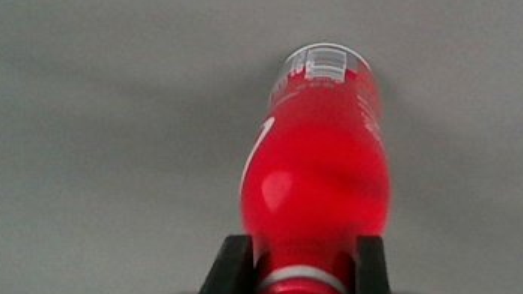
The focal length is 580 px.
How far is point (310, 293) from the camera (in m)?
0.129
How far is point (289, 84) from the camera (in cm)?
24.1
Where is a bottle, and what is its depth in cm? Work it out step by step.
Location: (316, 173)
Edges: (247, 231), (379, 233)
Size in pixels = √((379 − 247)² + (233 − 231)²) = 132 px
True size ≈ 3.8 cm
Depth = focal length × true size / size in pixels = 580 × 3.8 / 132 = 16.7 cm
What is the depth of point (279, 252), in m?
0.144
